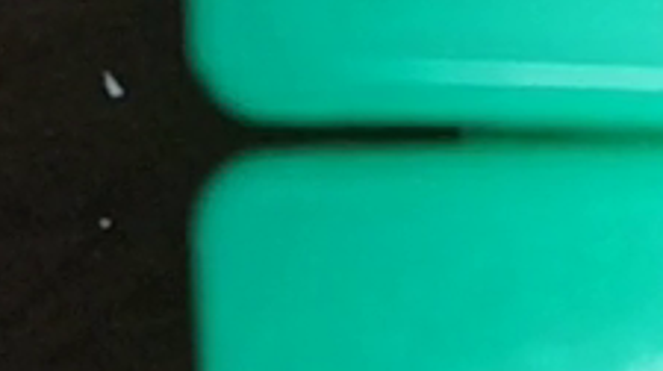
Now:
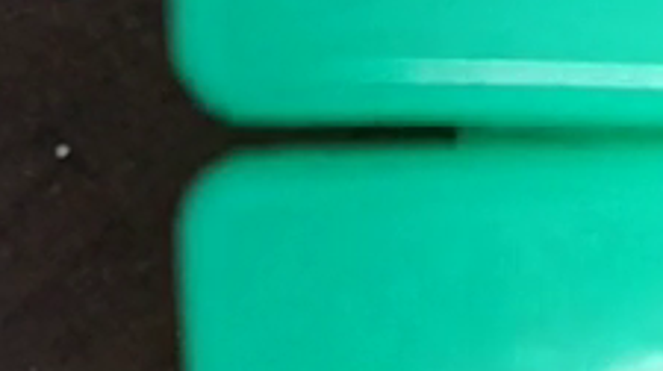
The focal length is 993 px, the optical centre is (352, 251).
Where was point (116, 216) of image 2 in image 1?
[145, 279]
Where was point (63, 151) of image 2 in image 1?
[106, 223]
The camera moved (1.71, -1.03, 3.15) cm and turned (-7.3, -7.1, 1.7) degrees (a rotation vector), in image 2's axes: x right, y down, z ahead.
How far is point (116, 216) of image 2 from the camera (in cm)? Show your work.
In image 1: (145, 279)
Lens distortion: small
Without the rotation = (145, 279) rotated by (7.3, 7.1, -1.7) degrees = (269, 157)
Disparity in x = 269 - 116 = 153 px
Pixels from centre = 269 - 352 = -83 px
Depth = (focal length · move right - pixels from centre · move ahead) / disparity = (993 · 1.71 - (-83) · 3.15) / 153 = (1698.03 - (-261.45)) / 153 = 1959.48 / 153 = 12.8 cm
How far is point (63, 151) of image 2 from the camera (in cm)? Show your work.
In image 1: (106, 223)
Lens distortion: too large to triangulate
Depth by eye ≈ 12.4 cm
